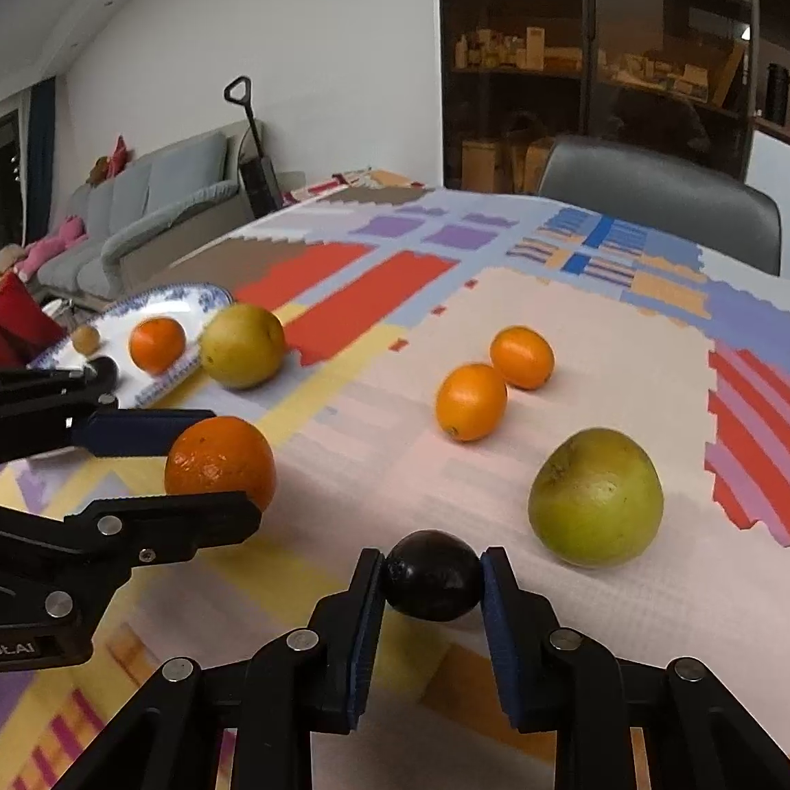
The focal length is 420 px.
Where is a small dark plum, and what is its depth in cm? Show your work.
Pixel: (431, 573)
Edges: (426, 620), (441, 531)
Span in the image = √((441 - 426)² + (620 - 531)²) = 90 px
Physical span ≈ 2.5 cm
Depth = focal length × physical span / span in the image = 420 × 2.5 / 90 = 11.7 cm
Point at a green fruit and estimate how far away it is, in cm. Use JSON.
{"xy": [595, 499], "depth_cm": 12.2}
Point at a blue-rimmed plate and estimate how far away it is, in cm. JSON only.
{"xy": [191, 303], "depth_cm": 29.9}
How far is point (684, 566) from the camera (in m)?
0.144
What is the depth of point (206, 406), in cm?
21.7
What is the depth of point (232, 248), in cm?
41.1
